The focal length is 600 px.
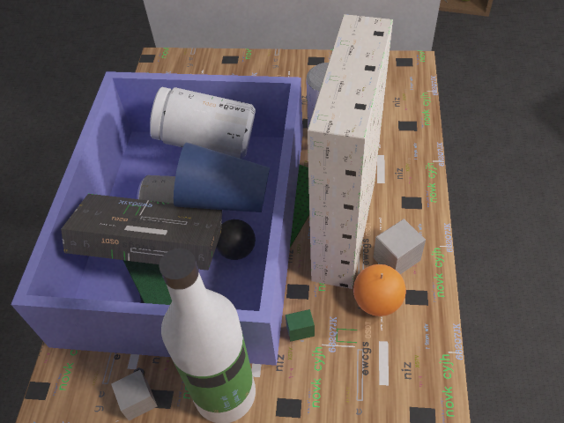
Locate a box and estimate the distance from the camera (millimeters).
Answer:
(140, 230), 741 millimeters

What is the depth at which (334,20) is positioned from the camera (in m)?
1.169

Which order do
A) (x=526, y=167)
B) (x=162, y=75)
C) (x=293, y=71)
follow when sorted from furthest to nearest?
1. (x=526, y=167)
2. (x=293, y=71)
3. (x=162, y=75)

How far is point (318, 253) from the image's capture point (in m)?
0.764

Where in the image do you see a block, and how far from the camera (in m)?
[300, 325], 0.752 m

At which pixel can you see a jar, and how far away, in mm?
[202, 121], 840 mm

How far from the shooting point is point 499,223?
1.847 meters

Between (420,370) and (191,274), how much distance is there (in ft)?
1.246

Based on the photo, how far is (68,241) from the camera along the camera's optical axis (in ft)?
2.422

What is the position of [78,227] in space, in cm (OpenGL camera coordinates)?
(-24.8, -2.0, -73.5)

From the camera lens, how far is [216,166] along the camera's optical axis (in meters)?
0.754

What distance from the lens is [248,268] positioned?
0.841 meters

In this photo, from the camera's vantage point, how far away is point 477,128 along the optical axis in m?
2.085

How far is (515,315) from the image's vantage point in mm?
1664

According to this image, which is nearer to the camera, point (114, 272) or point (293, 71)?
point (114, 272)

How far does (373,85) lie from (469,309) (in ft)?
3.979

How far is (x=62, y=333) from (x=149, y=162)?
32.5cm

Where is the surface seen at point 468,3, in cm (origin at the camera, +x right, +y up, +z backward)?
(76.6, 85.7, -247.8)

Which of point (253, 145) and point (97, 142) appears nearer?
point (97, 142)

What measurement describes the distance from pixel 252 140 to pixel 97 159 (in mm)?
248
